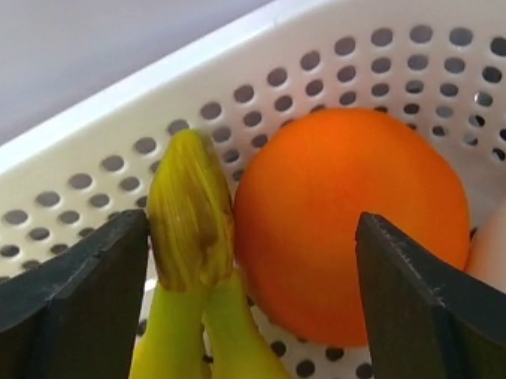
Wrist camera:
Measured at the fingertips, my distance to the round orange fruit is 39 mm.
